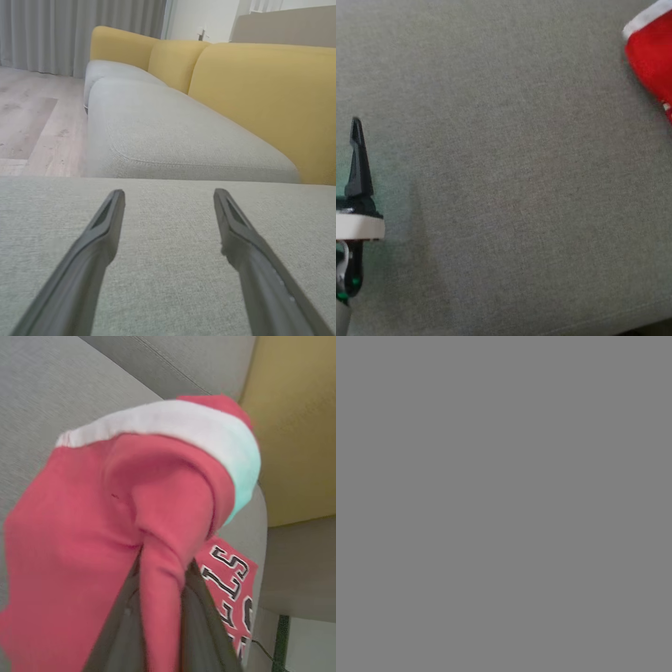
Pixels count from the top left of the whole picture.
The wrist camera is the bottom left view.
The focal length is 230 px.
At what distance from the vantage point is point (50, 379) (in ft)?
0.821

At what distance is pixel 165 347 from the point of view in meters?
0.402

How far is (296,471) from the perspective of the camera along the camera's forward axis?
43.2 centimetres

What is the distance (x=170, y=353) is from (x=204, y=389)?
8.3 cm

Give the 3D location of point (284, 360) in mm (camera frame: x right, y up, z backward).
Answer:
(234, 286, -481)

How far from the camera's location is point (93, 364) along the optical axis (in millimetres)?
295

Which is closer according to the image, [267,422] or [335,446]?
[335,446]

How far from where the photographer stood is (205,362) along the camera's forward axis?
443 mm

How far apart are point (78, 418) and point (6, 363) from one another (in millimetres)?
83

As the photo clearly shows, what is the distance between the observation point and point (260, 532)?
38.3cm

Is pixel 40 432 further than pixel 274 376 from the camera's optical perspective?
No

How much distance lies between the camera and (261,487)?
49.3cm

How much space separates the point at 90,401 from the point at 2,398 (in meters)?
0.089

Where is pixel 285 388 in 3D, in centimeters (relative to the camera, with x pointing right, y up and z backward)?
(21.2, 20.9, -43.4)

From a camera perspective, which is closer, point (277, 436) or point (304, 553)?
point (277, 436)

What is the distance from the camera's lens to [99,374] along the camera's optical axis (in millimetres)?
294

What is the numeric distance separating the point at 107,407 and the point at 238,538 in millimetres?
248
